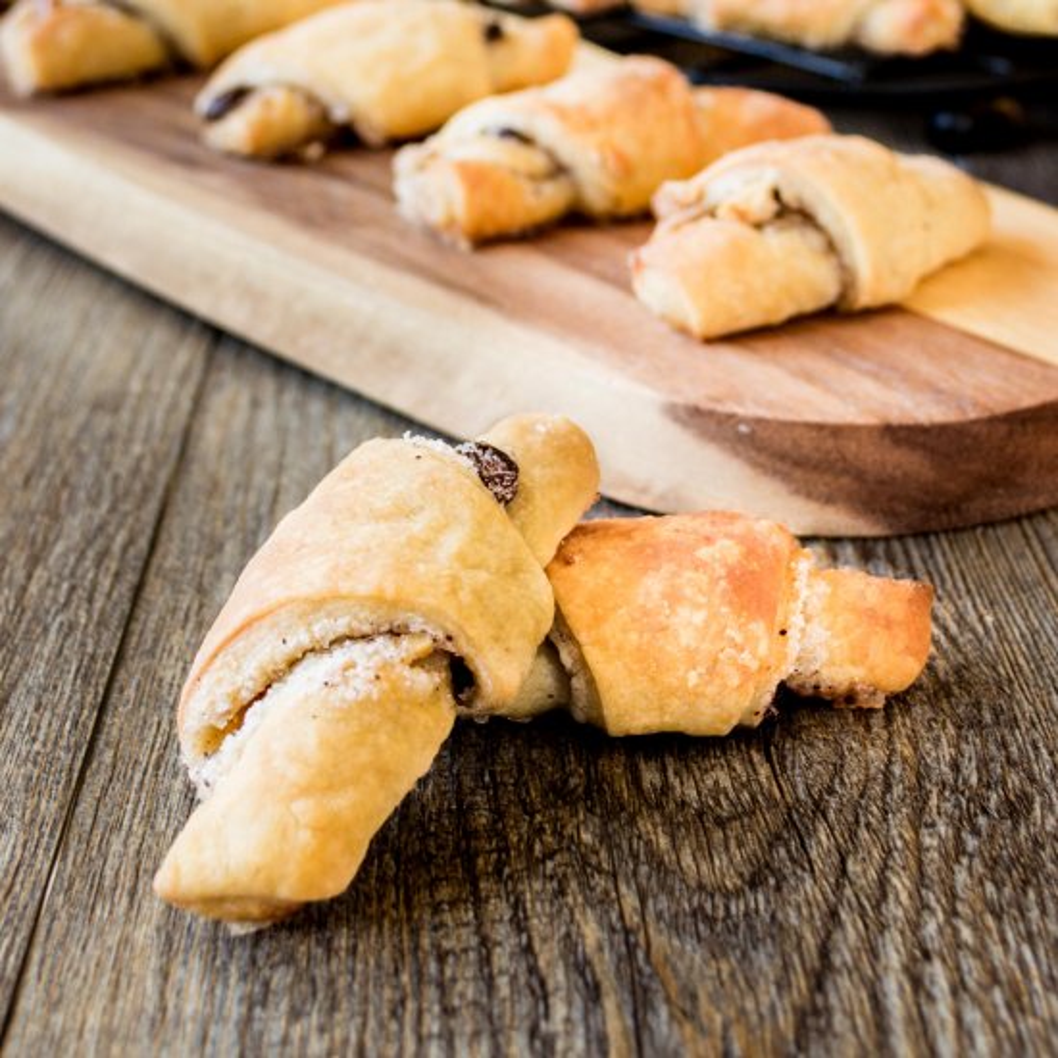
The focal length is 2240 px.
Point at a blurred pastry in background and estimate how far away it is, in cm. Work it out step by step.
Pixel: (579, 149)
Endpoints: (395, 191), (814, 110)
Size in the image = √((814 - 395)² + (191 - 110)²) = 427 px
True size ≈ 7.6 cm
Distance = focal length · true size / size in the image = 2240 · 7.6 / 427 = 39.9 cm
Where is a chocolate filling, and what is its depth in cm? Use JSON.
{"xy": [493, 470], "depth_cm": 29.1}
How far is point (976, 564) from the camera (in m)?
0.337
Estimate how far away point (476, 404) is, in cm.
37.2
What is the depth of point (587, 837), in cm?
27.8
